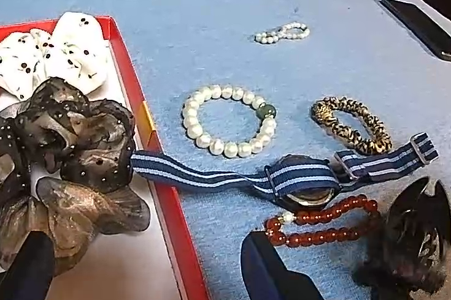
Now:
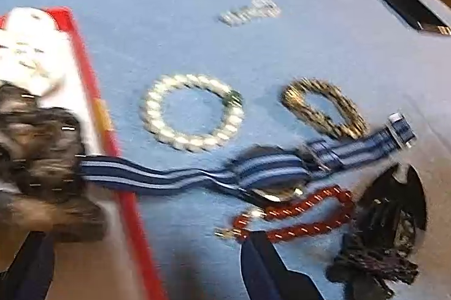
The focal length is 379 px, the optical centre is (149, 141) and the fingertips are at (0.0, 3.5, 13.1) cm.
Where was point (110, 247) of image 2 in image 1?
[149, 240]
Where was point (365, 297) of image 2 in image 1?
out of view
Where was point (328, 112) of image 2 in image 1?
[356, 128]
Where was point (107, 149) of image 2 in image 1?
[152, 148]
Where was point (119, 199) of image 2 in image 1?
[161, 195]
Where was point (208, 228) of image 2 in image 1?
[242, 228]
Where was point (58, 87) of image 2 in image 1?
[102, 89]
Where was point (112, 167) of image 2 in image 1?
[159, 162]
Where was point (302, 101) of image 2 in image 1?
[331, 117]
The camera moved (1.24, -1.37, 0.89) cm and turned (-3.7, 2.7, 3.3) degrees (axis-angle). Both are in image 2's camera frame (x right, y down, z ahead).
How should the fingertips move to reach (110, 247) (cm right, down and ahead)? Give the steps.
Same point in image 1: (149, 240)
Lens distortion: small
Corrected for the turn = (149, 240) rotated by (3.7, -2.7, -3.3) degrees = (136, 215)
Disparity in y = 215 - 247 = -32 px
Pixels from centre = 215 - 141 = 74 px
Depth = (focal length * move down - pixels from centre * move ahead) / disparity = (379 * (-1.37) - 74 * 0.89) / (-32) = (-519.23 - 65.86) / (-32) = -585.09 / (-32) = 18.3 cm
Right of the camera ~ -1.9 cm
Down from the camera ~ 5.3 cm
From the fingertips = (right, down, depth) - fingertips = (-1.9, 5.3, 18.3) - (0.0, 3.5, 13.1) = (-1.9, 1.8, 5.2) cm
Between the fingers? no
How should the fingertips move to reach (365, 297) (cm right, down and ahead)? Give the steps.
Same point in image 1: out of view, so can't triangulate
Depth ~ 15.7 cm
Right of the camera ~ 11.0 cm
Down from the camera ~ 8.0 cm
From the fingertips = (right, down, depth) - fingertips = (11.0, 8.0, 15.7) - (0.0, 3.5, 13.1) = (11.0, 4.5, 2.6) cm
Between the fingers? no
